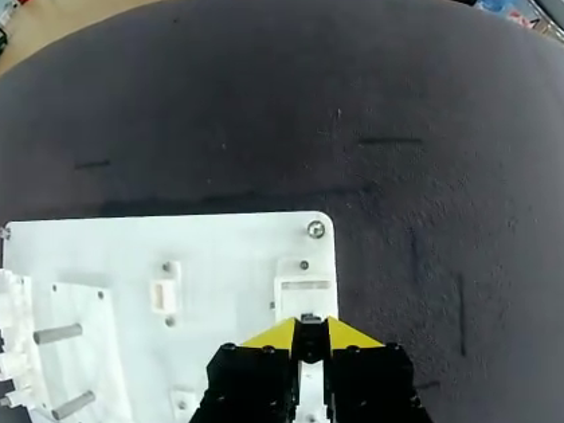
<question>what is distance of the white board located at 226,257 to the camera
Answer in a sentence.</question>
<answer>The estimated depth of the white board located at 226,257 from the camera is 6.0 inches.</answer>
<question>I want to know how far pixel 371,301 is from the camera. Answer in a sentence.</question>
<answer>The distance between the lens and pixel 371,301 is 5.9 inches.</answer>
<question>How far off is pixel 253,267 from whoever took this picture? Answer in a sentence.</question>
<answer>Seen from the camera, pixel 253,267 lies at a depth of 5.9 inches.</answer>
